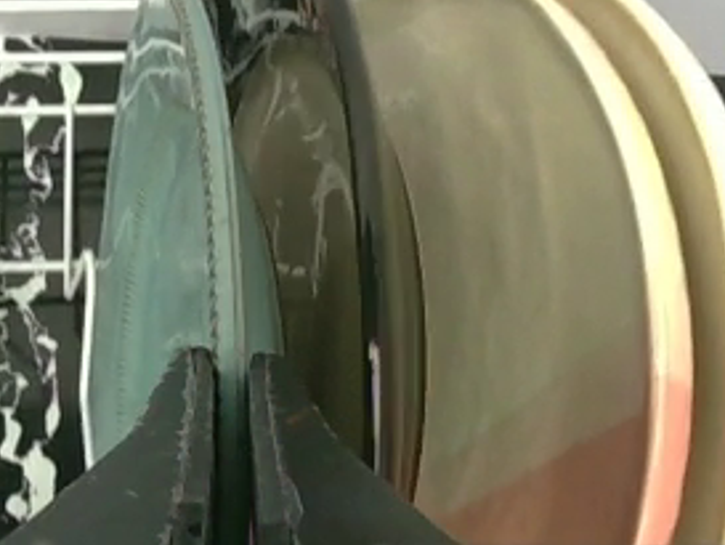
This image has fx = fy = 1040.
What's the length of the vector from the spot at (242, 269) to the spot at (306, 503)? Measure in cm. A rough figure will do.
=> Approximately 5 centimeters.
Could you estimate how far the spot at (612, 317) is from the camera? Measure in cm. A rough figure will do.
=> Looks like 20 centimeters.
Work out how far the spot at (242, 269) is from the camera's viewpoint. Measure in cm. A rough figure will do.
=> 13 centimeters.
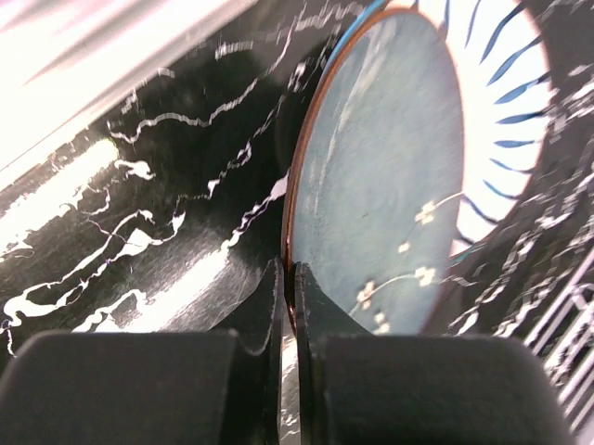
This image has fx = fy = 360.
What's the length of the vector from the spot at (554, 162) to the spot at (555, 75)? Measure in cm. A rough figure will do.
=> Approximately 9 centimeters.
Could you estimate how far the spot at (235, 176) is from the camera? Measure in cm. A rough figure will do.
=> Looks like 26 centimeters.
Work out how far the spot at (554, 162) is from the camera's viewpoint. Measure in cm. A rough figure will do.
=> 37 centimeters.
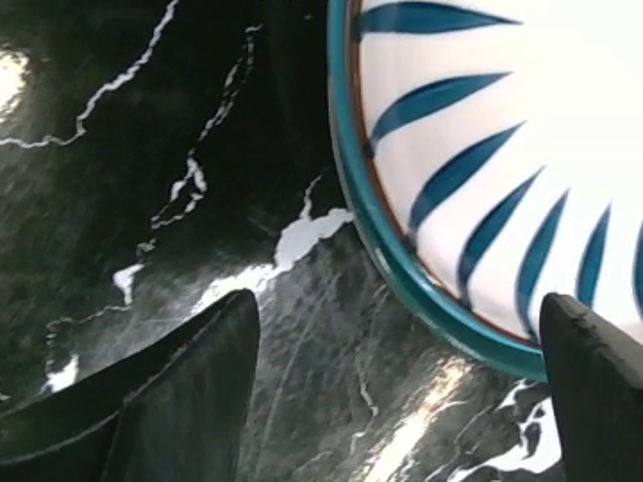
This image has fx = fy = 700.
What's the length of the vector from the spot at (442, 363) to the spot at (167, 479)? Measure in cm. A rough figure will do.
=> Approximately 16 centimeters.
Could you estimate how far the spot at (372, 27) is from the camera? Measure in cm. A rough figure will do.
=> Looks like 16 centimeters.
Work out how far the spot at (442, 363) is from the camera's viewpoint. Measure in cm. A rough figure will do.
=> 24 centimeters.
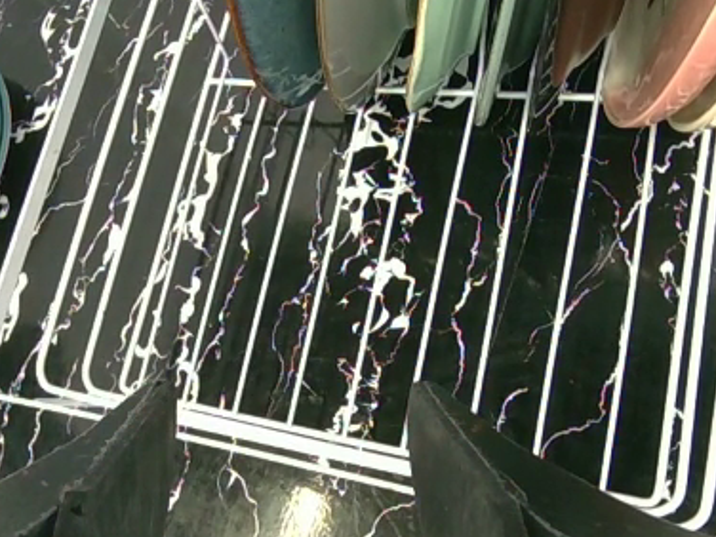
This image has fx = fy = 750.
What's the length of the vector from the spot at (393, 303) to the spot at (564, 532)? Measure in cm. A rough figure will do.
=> Approximately 32 centimeters.
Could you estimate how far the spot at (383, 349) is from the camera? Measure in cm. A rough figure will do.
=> Looks like 39 centimeters.
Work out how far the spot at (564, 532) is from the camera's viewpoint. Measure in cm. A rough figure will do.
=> 8 centimeters.
